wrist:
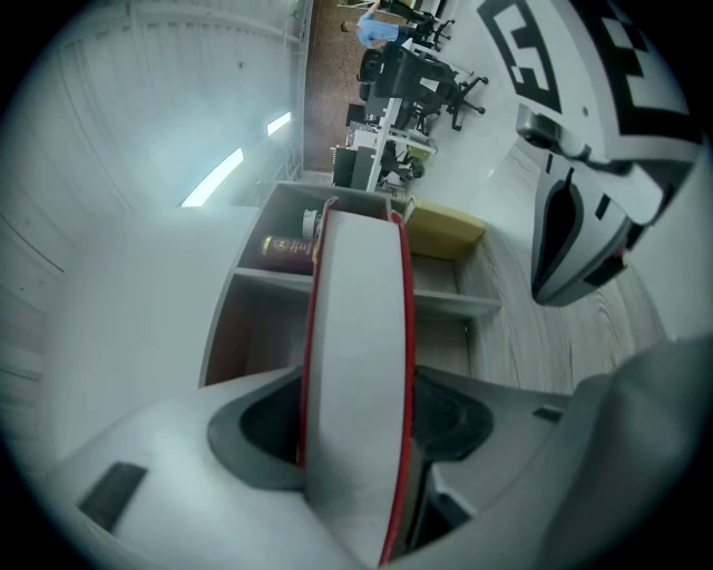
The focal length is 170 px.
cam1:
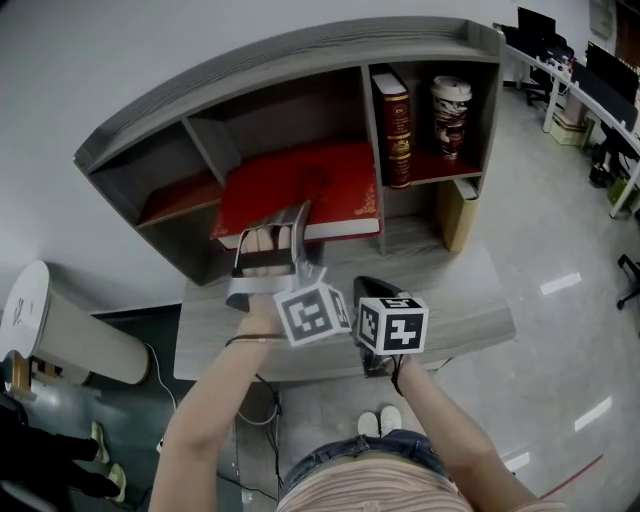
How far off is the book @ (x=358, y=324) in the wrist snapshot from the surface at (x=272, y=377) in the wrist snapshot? 4.7 centimetres
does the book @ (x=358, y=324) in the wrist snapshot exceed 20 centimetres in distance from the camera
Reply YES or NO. NO
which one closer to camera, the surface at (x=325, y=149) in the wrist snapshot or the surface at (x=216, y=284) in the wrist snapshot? the surface at (x=216, y=284) in the wrist snapshot
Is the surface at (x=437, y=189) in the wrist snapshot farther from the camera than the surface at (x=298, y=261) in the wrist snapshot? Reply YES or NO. YES
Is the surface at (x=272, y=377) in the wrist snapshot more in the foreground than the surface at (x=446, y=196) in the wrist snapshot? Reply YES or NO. YES
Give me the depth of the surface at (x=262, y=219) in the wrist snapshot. 30.2 centimetres
